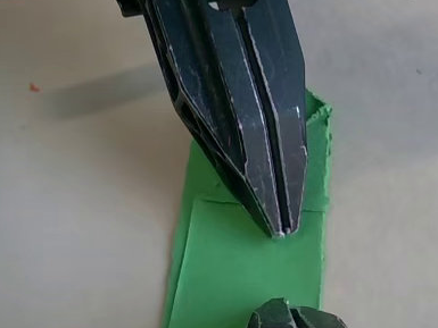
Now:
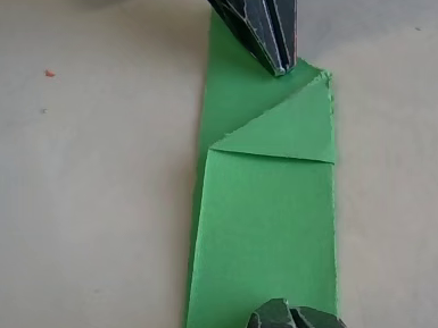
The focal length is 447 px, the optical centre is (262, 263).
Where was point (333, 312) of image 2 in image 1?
out of view
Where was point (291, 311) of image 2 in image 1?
on the gripper
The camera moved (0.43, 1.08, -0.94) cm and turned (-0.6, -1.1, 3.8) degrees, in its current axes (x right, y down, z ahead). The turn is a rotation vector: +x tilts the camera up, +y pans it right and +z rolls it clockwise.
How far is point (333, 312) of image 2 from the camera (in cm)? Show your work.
In image 1: out of view, so can't triangulate
Depth ≈ 10.8 cm
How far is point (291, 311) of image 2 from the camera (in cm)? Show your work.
In image 1: it moves with the camera, so can't triangulate
Depth ≈ 9.4 cm
